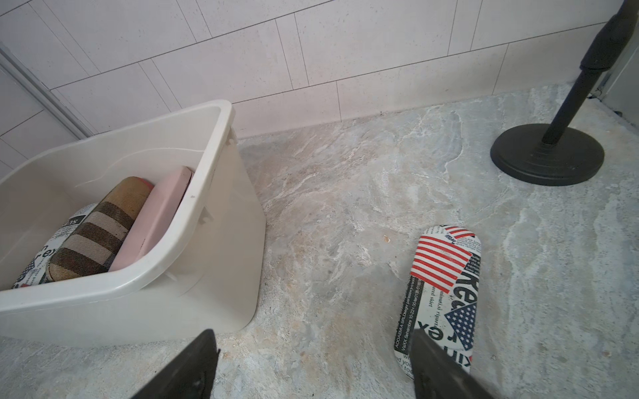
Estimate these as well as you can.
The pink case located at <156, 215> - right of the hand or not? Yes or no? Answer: no
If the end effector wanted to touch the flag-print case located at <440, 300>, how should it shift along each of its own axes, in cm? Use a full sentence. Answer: The fingertips will meet the flag-print case located at <440, 300> after a gripper-frame move of 12.2 centimeters to the right, 7.5 centimeters down and 9.2 centimeters forward.
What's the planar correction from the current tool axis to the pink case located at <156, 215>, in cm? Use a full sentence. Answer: In the tool frame, pointing the fingers straight at the pink case located at <156, 215> calls for a shift of 16.8 centimeters to the left and 2.4 centimeters down.
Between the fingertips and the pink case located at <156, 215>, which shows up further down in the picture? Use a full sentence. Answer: The fingertips are further down in the picture.
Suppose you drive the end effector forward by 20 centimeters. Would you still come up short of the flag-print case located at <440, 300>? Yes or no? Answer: no
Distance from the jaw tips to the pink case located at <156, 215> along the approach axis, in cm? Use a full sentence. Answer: The gripper's remaining advance to be level with the pink case located at <156, 215> is 15.3 centimeters.
